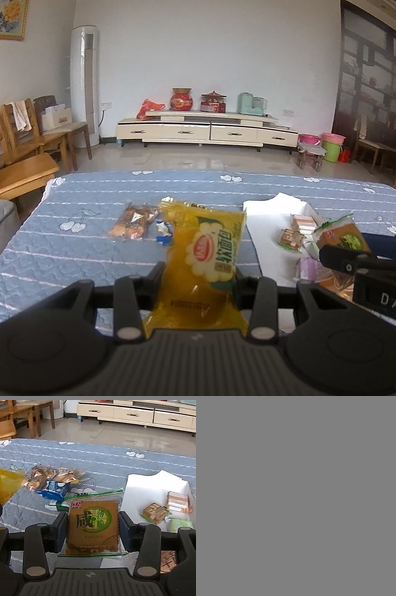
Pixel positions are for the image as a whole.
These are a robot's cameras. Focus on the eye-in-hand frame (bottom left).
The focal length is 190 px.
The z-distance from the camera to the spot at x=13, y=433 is 103.8cm.
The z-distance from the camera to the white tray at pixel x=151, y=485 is 45.4cm.
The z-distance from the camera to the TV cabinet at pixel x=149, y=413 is 233.7cm.
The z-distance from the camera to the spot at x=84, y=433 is 230.6cm.
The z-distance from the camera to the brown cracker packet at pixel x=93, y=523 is 13.6cm.
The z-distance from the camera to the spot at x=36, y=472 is 48.1cm.
